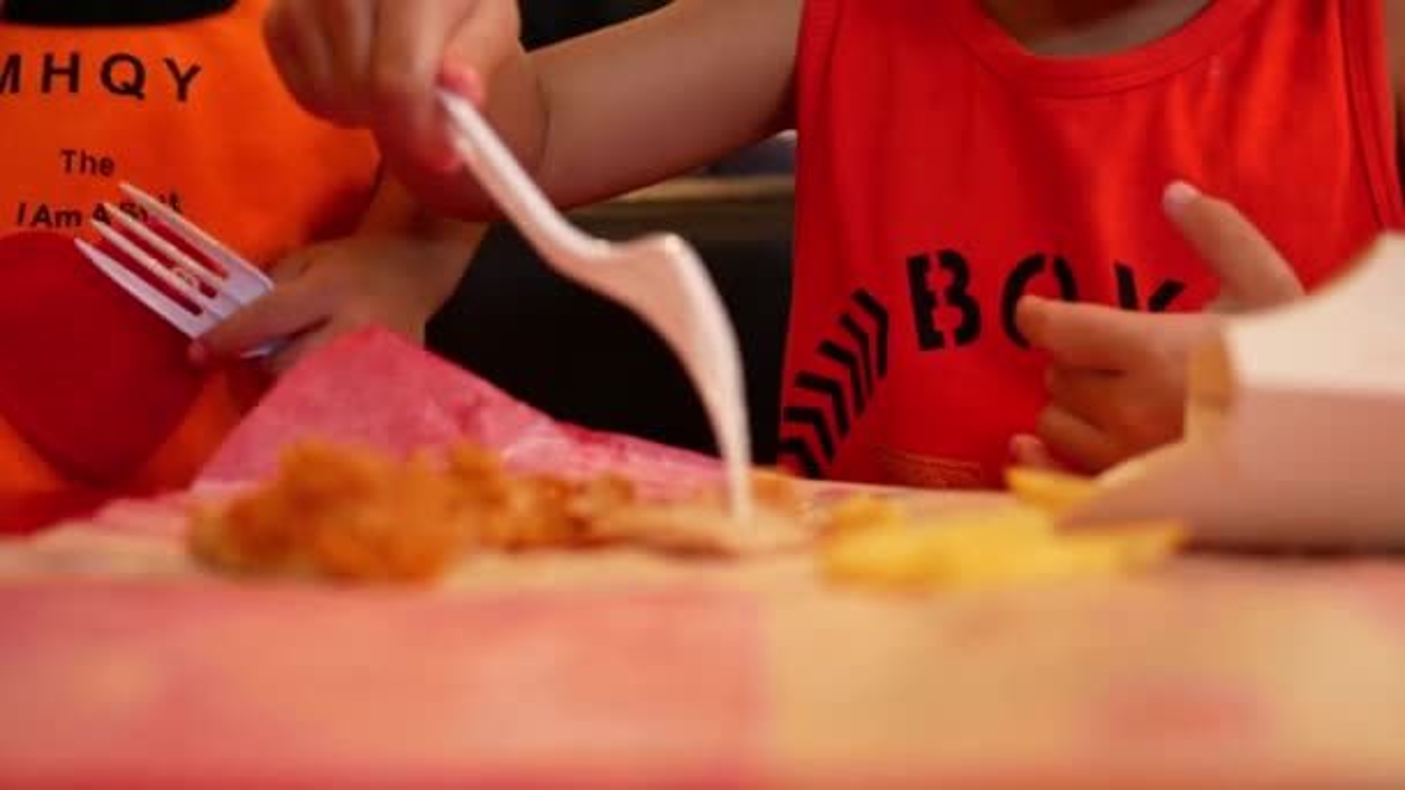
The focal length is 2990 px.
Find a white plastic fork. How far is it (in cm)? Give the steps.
Location: (629, 285)
Opposite edges: (444, 91), (749, 516)
Size in the image = √((749 − 444)² + (516 − 91)²) = 523 px
Real size ≈ 12.5 cm
Depth = focal length × real size / size in the image = 2990 × 12.5 / 523 = 71.5 cm
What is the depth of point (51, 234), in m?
1.002
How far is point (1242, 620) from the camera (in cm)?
59.8
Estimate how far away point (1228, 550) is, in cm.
67.6
